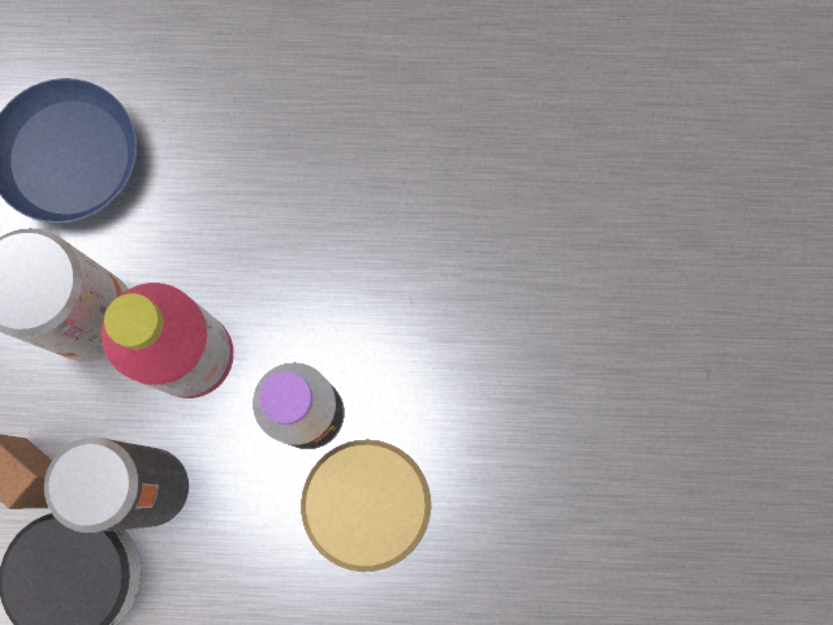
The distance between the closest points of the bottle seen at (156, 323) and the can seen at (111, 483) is 3.7 cm.
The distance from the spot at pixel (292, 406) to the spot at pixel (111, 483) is 10.9 cm.
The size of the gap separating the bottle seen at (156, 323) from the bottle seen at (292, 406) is 3.7 cm.
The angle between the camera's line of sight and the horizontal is 80 degrees.
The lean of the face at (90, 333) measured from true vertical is 0 degrees.
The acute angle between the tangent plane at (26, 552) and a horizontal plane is 0 degrees.
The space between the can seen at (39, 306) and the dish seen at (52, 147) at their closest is 3.1 cm.
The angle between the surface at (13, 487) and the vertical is 89 degrees.
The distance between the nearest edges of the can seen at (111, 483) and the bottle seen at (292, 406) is 6.6 cm.
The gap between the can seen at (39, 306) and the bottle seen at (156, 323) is 1.3 cm.
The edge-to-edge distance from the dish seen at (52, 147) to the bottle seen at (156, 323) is 8.7 cm.
